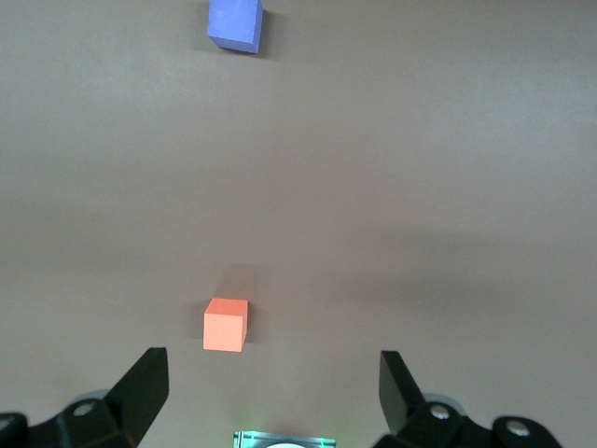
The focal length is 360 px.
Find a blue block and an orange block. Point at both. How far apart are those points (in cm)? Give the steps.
Blue block: pixel (235, 21), depth ≈ 45.4 cm
Orange block: pixel (225, 317), depth ≈ 56.3 cm
Difference in the image plane ≈ 40.4 cm
Depth difference = 56.3 - 45.4 = 10.9 cm
Total distance = √(difference in the image plane² + depth difference²) = √(40.4² + 10.9²) = 41.8 cm
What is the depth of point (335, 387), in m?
0.66
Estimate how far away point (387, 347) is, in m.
0.64
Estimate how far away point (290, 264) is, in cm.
60.2
